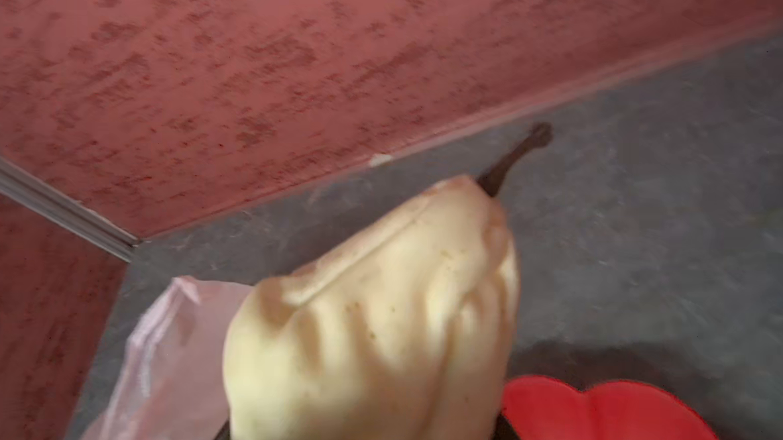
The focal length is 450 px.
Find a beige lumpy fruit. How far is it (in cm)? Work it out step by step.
Location: (365, 357)
Opposite edges: (225, 387), (502, 387)
Apparent span = 502 − 225 = 277 px
Actual span ≈ 5.1 cm
Distance = focal length × actual span / apparent span = 450 × 5.1 / 277 = 8.3 cm
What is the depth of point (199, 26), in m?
0.520
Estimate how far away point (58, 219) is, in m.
0.816
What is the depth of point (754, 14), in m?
0.469
